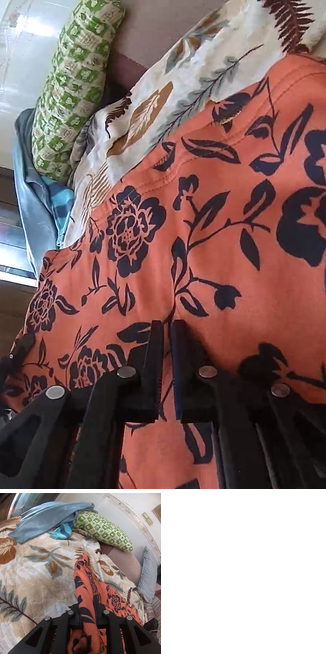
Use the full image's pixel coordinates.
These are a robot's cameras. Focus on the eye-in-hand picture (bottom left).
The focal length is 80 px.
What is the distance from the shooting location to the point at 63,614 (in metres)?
0.073

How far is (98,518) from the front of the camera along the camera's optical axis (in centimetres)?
43.8

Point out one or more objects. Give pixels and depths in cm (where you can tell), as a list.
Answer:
- orange cloth [87, 592]
- green checked pillow [103, 531]: 44.4 cm
- blue sweater [47, 519]: 29.5 cm
- leaf-patterned blanket [25, 569]: 14.6 cm

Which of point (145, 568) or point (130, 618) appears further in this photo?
point (145, 568)

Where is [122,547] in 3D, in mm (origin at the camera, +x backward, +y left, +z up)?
(-503, -319, 206)

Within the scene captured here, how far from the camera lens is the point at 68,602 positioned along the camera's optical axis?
176 millimetres

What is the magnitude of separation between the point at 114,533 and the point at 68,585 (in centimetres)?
48.7

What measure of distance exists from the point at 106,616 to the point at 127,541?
1.993 feet

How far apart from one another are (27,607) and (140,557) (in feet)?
3.708

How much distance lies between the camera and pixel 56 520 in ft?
1.068

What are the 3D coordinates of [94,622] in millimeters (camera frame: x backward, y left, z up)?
(-65, -14, -50)

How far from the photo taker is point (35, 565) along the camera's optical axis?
6.67 inches

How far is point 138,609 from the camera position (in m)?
0.439

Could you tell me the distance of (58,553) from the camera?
26.6 cm

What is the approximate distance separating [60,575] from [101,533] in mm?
416

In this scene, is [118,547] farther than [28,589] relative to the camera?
Yes

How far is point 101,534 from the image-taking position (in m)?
0.457

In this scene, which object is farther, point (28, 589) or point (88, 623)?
point (28, 589)
